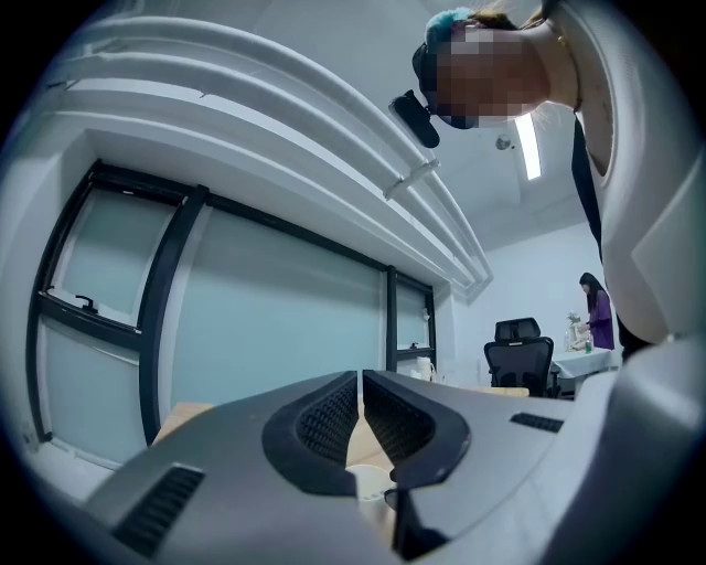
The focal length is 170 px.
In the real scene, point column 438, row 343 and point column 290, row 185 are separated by 7.3 feet, point to point.
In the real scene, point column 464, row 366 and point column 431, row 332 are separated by 2.0 feet, point to point.
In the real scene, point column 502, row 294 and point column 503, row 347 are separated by 6.0 feet, point to point.
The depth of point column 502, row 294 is 7.0 feet.
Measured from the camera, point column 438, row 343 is 6.3 feet away.
